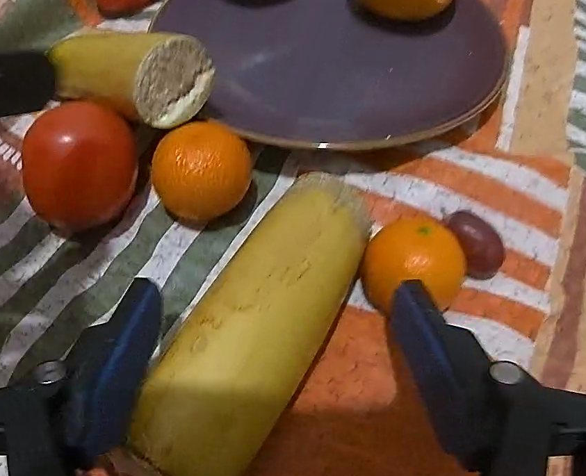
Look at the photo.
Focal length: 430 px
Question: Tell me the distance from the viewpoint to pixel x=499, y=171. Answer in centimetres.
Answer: 16.3 cm

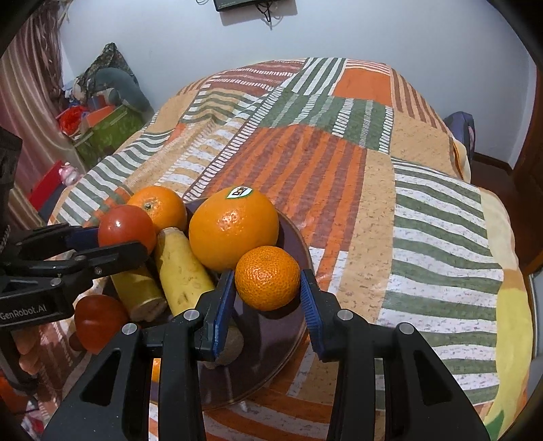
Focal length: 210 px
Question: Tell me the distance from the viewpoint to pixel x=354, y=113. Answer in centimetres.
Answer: 26.2 cm

